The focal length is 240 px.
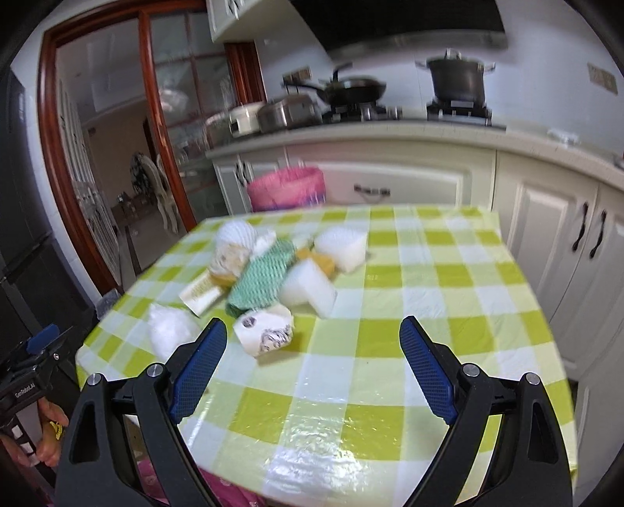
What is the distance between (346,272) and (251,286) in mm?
151

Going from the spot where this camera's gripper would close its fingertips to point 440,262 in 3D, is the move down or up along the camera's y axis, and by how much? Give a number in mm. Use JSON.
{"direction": "up", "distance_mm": 29}

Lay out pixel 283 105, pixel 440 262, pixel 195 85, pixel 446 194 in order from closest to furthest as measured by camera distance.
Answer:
pixel 440 262
pixel 446 194
pixel 283 105
pixel 195 85

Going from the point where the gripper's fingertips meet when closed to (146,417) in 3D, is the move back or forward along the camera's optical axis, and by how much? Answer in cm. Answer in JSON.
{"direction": "back", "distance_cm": 8.1}

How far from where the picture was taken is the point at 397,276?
34.2cm

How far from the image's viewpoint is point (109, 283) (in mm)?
1148

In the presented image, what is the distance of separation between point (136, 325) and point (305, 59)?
1.584 metres

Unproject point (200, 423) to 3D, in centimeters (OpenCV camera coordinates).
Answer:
(-12.3, 18.0, 19.5)

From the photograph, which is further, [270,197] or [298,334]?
[270,197]

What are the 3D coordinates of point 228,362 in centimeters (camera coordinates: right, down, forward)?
(-10.5, 12.8, 26.5)

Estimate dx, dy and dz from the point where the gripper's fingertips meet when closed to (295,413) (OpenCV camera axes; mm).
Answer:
(-19, 116, 72)

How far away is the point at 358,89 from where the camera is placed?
2.414 ft

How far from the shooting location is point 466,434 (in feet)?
0.144

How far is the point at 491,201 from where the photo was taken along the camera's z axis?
0.460 m

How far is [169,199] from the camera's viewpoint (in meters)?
2.390

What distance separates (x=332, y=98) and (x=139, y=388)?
3.291ft

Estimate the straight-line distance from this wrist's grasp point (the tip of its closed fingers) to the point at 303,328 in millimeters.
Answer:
175

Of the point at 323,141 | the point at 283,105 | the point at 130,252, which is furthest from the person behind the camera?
the point at 130,252

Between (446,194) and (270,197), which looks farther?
(270,197)

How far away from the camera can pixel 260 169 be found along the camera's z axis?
1056 millimetres

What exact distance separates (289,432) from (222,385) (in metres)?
0.100

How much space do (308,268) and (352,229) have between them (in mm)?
117

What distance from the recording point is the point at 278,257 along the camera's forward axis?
330 mm

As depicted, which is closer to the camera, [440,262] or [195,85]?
[440,262]

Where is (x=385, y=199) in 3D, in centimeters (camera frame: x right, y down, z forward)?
(21.7, -17.8, 69.1)

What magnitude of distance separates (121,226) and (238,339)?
5.188 metres

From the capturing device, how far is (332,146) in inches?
28.16
